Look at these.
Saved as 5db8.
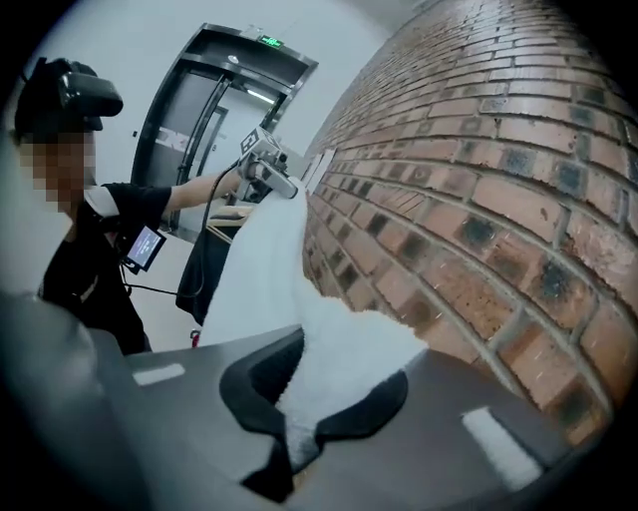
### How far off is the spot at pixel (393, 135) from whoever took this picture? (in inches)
12.3 inches

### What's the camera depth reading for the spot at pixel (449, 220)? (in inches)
6.3 inches

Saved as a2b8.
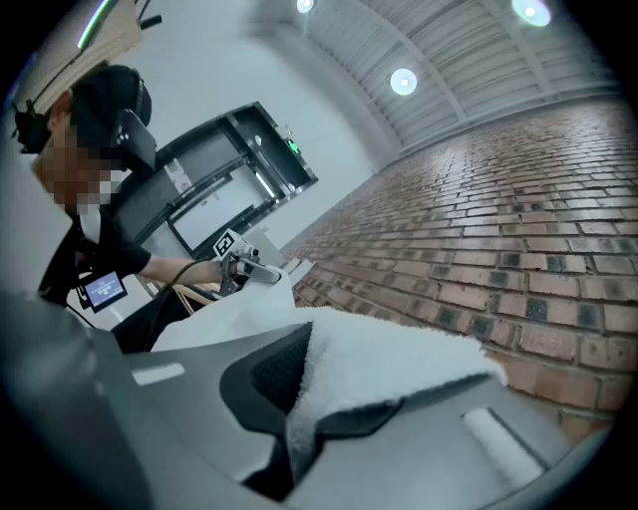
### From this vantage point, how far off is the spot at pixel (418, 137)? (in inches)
91.9 inches

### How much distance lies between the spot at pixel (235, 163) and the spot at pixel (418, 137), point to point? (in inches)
137.3 inches

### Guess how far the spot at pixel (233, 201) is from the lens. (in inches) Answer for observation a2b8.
137.1 inches

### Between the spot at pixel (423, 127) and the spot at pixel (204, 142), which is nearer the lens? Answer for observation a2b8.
The spot at pixel (204, 142)

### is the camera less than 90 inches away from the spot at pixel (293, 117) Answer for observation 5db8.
Yes

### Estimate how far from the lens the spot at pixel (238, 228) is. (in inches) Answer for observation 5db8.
20.7 inches

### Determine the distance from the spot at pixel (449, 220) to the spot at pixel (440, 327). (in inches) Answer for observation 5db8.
5.2 inches

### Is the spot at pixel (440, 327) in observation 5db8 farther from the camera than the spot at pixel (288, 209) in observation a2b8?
No

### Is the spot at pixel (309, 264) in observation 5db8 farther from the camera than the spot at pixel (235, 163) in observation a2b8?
No

